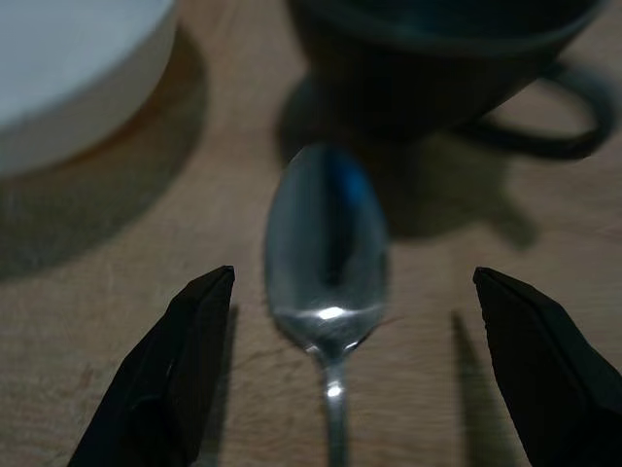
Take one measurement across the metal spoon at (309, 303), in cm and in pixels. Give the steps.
True span ≈ 3.3 cm
Edge pixels: (267, 303), (384, 305)
Span in the image = √((384 - 267)² + (305 - 303)²) = 117 px
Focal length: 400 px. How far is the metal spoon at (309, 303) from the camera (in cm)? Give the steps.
Distance = focal length · true span / span in the image = 400 · 3.3 / 117 = 11.3 cm
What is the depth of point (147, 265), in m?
0.119
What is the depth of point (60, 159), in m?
0.113
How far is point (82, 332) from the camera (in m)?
0.109
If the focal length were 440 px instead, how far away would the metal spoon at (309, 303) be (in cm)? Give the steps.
Distance = focal length · true span / span in the image = 440 · 3.3 / 117 = 12.4 cm
